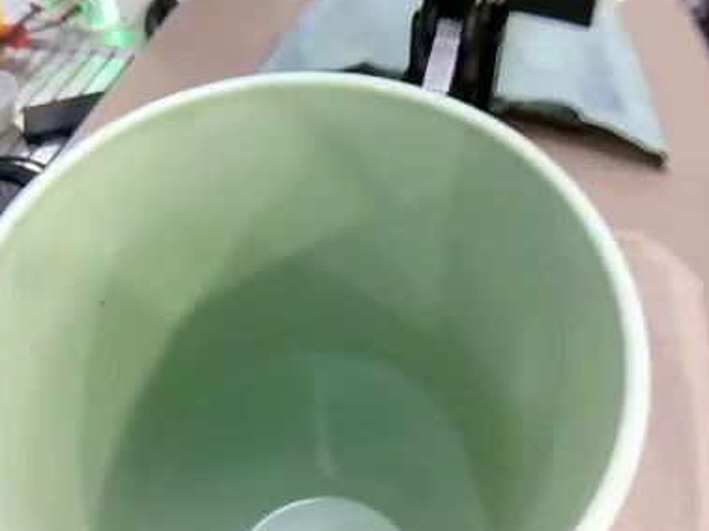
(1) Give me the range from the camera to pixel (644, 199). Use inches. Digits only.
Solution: 19.5
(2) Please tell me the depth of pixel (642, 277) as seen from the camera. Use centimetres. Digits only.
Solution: 42.9
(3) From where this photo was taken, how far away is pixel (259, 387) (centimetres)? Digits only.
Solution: 15.1
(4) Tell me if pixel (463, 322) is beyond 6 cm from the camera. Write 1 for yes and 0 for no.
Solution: 1
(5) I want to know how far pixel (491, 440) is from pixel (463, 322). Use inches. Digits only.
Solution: 1.0
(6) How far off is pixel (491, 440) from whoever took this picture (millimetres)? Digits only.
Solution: 131
